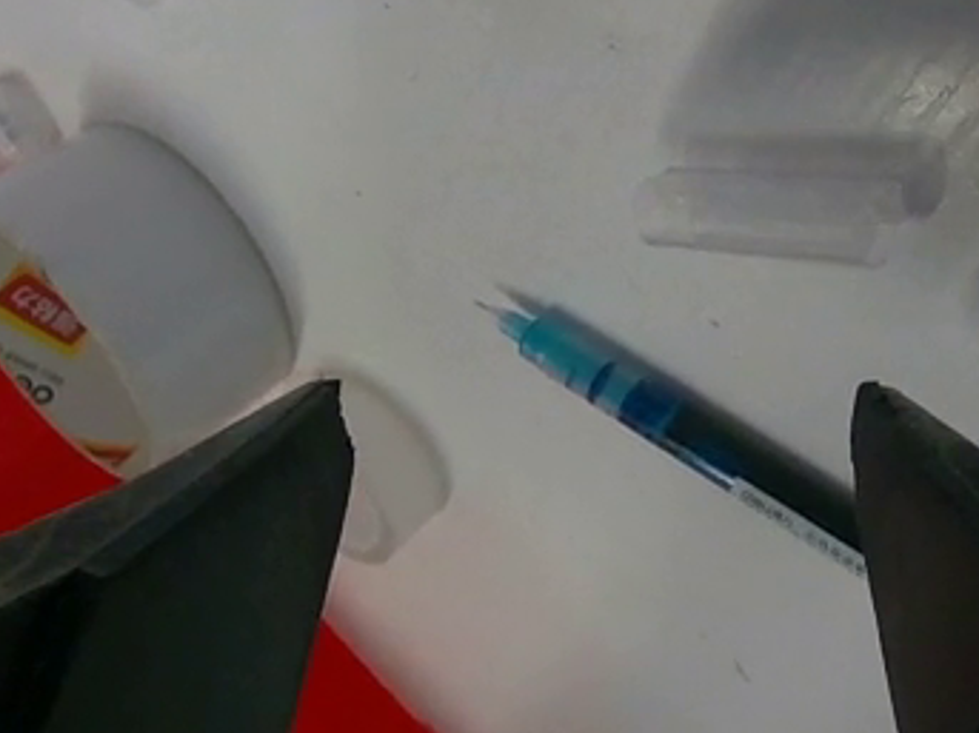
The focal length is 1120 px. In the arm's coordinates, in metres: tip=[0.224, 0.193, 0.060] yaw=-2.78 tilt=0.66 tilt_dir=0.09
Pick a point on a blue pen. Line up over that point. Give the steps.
Blue pen: at (555, 343)
Spot straight below the gripper: (781, 242)
Offset right in the picture ≈ -0.044 m
Offset up in the picture ≈ -0.042 m
Picture right, in the arm's axes = (cos(yaw), sin(yaw)) = (cos(-2.78), sin(-2.78)) = (-0.935, -0.354)
Picture up, in the arm's axes = (-sin(yaw), cos(yaw)) = (0.354, -0.935)
Move = offset right · picture right + offset up · picture up = -0.044 · (-0.935, -0.354) + (-0.042) · (0.354, -0.935) = (0.026, 0.055) m
Goal = tip + move = (0.224, 0.193) + (0.026, 0.055) = (0.250, 0.248) m
Length of the move = √(0.026² + 0.055²) = 0.061 m
Lined up before moving (within 0.02 m)? 0.061 ≥ 0.02, so no
